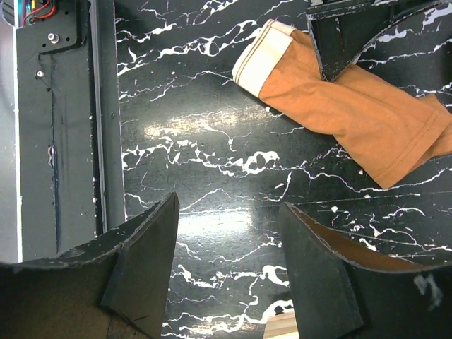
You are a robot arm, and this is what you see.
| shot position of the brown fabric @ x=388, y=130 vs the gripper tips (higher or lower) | Higher. |
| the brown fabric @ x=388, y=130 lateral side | Right. |
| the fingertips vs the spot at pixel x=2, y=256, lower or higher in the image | Higher. |
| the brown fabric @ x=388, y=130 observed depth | 26.8 centimetres. |
